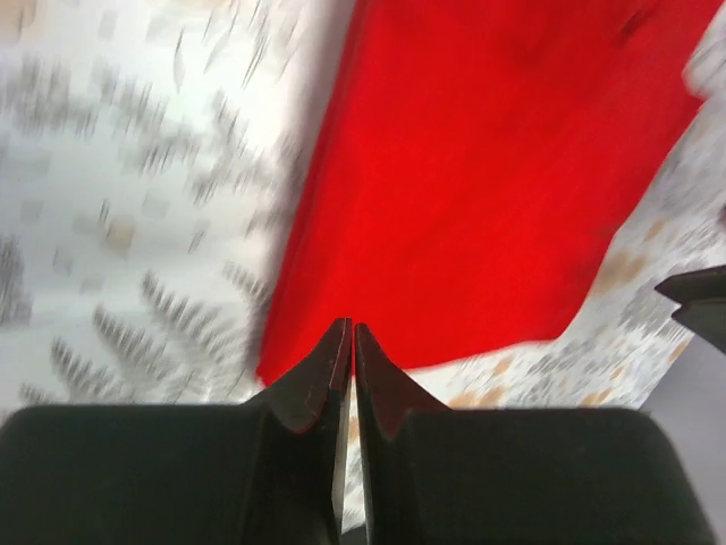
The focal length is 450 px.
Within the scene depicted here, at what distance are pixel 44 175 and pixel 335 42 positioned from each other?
0.098 m

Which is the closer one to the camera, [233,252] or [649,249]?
[233,252]

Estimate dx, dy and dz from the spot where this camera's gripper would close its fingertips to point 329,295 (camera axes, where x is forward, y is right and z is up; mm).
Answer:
(37, -9, 10)

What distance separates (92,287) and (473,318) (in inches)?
7.77

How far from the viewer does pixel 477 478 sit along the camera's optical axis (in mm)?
29

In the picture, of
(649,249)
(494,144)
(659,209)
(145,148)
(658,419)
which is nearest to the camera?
(145,148)

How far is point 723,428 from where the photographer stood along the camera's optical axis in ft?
2.050

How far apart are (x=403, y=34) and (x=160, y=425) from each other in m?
0.151

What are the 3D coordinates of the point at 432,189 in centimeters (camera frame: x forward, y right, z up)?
(18.8, 3.3, 3.7)

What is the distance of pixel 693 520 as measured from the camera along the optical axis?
2.8 centimetres

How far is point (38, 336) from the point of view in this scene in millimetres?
146

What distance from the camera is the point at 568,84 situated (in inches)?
7.82

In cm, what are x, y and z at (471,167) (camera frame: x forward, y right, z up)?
(19.4, 5.1, 4.8)

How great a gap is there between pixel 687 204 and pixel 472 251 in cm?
26.8

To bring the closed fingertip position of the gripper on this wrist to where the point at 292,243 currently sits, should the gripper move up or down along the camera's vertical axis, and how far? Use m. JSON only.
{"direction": "up", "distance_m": 0.031}

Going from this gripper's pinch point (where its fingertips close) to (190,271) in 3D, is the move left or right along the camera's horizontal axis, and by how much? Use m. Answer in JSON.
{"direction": "left", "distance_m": 0.059}

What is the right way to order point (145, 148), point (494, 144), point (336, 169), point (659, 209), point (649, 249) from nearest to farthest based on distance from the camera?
point (145, 148) < point (336, 169) < point (494, 144) < point (659, 209) < point (649, 249)

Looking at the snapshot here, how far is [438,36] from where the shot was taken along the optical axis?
0.502ft

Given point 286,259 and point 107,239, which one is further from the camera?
point 286,259

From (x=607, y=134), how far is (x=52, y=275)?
0.265 metres

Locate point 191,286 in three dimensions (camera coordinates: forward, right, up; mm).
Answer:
(167, -61, -4)

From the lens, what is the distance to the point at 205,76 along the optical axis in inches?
5.23

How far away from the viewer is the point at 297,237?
17.5cm

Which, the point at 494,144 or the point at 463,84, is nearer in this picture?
the point at 463,84

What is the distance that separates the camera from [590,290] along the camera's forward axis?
35.8 cm

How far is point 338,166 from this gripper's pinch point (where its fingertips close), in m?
0.059

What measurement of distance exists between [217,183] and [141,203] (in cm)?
2.5
